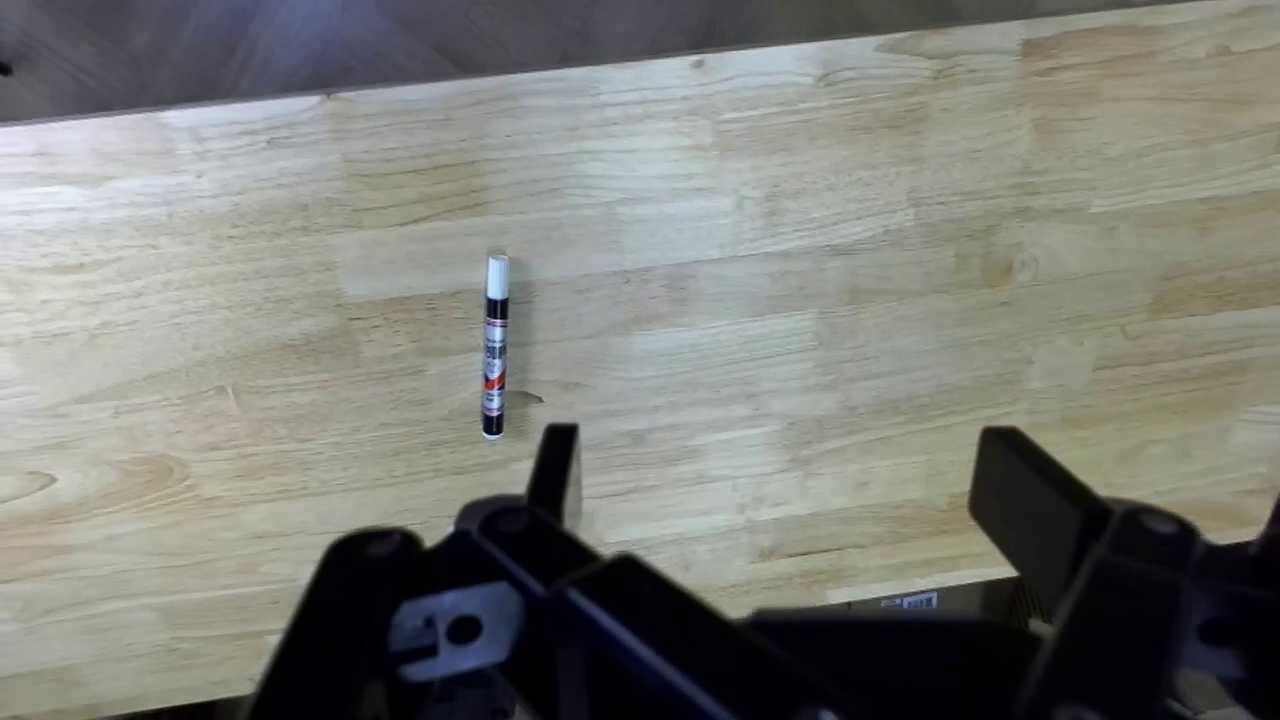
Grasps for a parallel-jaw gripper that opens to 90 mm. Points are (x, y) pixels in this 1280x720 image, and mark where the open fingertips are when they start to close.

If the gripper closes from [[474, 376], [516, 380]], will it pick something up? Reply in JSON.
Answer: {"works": true}

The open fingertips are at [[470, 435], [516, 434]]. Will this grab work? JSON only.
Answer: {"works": false, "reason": "slips"}

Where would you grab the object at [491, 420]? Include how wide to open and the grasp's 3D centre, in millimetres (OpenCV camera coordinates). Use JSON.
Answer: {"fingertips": [[471, 346], [520, 349]], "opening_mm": 36, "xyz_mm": [-109, -12, 542]}

